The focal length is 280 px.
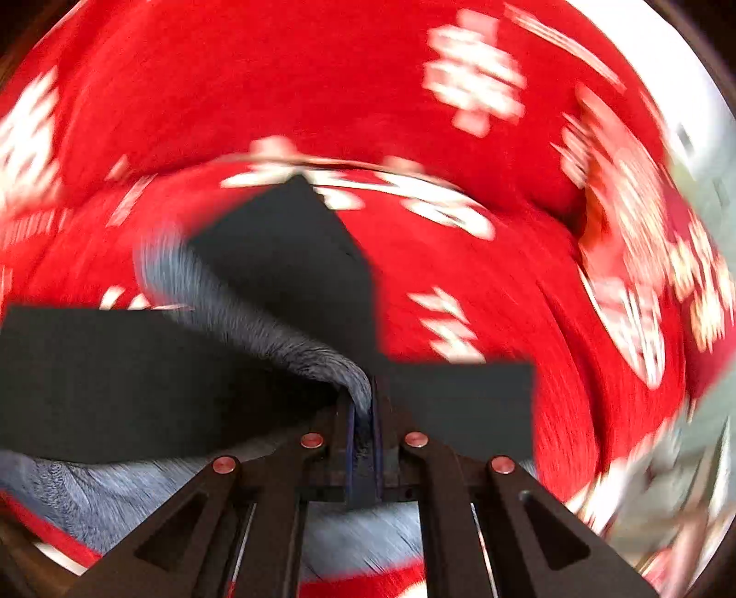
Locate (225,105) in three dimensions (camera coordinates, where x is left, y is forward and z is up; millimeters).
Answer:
(173, 256, 267)

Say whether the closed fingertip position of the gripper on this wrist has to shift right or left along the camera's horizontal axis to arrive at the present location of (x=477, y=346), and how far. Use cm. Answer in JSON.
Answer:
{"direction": "right", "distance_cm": 11.6}

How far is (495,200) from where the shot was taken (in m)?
0.44

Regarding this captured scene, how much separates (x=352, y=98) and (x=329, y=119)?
43mm

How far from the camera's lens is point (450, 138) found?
0.35 metres

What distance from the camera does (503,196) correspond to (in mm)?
435

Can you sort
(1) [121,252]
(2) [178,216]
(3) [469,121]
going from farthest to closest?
(3) [469,121] > (2) [178,216] > (1) [121,252]

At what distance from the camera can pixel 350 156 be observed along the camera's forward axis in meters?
0.37

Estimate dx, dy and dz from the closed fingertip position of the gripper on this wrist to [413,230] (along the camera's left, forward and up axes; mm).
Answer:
(-65, 216, 143)

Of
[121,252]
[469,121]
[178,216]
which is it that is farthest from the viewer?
[469,121]

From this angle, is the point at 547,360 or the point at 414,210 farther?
the point at 414,210

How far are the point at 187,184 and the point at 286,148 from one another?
0.15 metres

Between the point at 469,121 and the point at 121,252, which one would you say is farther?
the point at 469,121

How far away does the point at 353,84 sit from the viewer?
0.893ft

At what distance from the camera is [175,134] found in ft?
0.87

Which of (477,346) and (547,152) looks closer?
(477,346)

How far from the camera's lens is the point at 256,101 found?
0.870ft

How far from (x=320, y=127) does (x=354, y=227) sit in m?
0.16

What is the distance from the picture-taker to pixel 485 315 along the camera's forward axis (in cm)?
29.3

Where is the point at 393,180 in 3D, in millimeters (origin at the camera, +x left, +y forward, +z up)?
(-51, 408, 211)

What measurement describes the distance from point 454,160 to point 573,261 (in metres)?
0.29

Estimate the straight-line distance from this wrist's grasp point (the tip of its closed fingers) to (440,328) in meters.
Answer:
0.16

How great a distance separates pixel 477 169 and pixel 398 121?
6.37 inches

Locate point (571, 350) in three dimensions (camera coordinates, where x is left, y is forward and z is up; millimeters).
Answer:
(-292, 312, -50)

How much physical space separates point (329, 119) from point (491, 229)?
0.29 metres

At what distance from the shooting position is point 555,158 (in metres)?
0.38
